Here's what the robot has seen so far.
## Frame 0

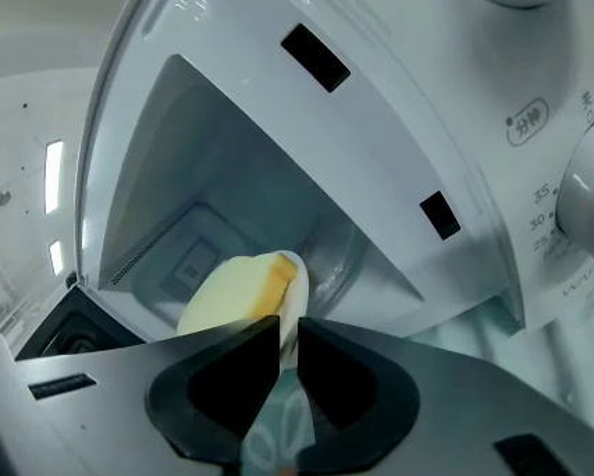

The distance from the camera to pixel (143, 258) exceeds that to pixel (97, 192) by 16.9 centimetres.
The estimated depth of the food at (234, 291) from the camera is 16.0 centimetres.
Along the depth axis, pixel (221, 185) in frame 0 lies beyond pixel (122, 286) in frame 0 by 15.3 centimetres.
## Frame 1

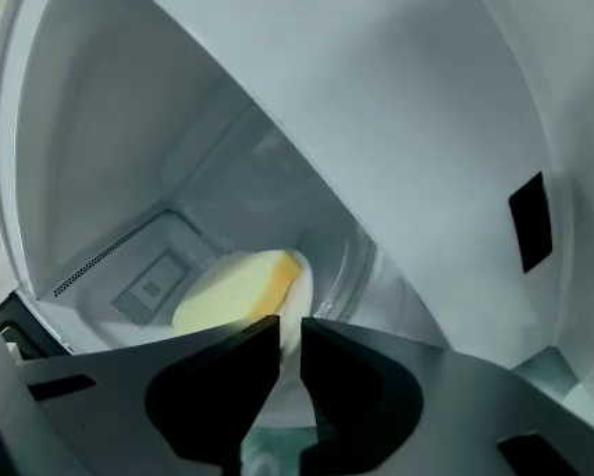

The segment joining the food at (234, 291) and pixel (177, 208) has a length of 25.9 centimetres.
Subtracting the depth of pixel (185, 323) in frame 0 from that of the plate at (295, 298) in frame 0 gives -3.0 centimetres.
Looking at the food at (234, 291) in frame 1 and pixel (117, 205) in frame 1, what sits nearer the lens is the food at (234, 291) in frame 1.
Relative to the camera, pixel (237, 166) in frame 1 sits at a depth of 29.1 centimetres.
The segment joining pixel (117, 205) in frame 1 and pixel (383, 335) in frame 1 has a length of 28.4 centimetres.
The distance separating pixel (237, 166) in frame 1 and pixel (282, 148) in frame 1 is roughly 7.6 centimetres.
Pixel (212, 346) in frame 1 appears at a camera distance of 7.0 centimetres.
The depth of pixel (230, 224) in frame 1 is 35.0 centimetres.
